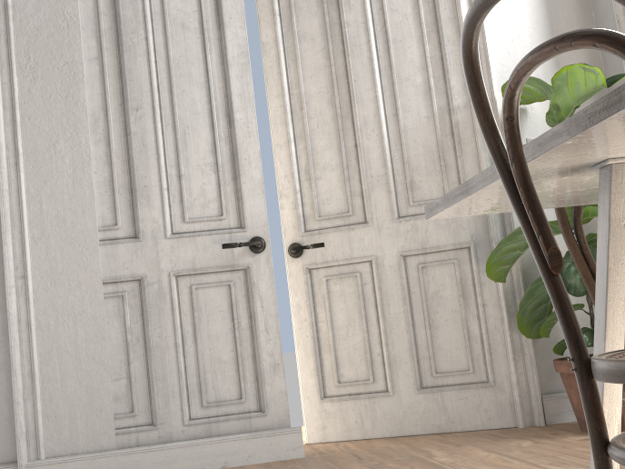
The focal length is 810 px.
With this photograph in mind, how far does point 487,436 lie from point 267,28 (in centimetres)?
237

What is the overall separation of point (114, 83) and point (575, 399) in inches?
99.3

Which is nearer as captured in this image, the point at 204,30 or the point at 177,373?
the point at 177,373

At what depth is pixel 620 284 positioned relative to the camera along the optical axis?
4.53ft

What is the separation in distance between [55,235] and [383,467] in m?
1.77

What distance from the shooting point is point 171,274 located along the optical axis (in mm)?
3689

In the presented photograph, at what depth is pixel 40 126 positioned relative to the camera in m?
3.68

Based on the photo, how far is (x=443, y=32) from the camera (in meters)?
4.10

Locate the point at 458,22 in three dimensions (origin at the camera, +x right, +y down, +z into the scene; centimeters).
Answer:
(73, -107, 409)

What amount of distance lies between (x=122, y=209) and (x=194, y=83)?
705mm

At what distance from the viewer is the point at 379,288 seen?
4051 mm

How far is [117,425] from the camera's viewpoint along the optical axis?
3575 mm

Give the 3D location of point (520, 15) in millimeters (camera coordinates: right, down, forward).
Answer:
(1052, -1109, 4137)

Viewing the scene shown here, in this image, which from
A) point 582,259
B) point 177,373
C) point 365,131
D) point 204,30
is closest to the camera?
point 582,259

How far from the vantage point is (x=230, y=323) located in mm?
3724

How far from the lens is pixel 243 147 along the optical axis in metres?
3.84

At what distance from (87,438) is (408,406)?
153 cm

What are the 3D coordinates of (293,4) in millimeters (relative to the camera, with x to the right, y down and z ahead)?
(-101, -1239, 4346)

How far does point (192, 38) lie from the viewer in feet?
12.8

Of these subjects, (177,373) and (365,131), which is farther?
(365,131)

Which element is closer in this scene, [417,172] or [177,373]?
[177,373]

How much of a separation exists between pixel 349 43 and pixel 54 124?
156 centimetres

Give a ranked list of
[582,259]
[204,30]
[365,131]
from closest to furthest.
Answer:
1. [582,259]
2. [204,30]
3. [365,131]
